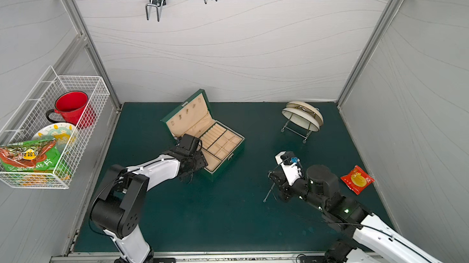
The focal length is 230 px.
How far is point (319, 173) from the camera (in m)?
0.58
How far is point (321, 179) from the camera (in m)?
0.57
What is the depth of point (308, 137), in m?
1.07
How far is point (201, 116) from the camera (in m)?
1.05
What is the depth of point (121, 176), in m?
0.53
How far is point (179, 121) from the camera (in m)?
0.96
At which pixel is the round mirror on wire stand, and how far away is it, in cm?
(304, 119), 94.4 cm
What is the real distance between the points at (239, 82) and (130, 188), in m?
0.81
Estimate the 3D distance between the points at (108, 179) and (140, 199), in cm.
8.3
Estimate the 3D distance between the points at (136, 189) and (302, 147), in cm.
81.1
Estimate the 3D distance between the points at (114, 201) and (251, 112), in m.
0.72
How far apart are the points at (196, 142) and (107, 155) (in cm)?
49.2
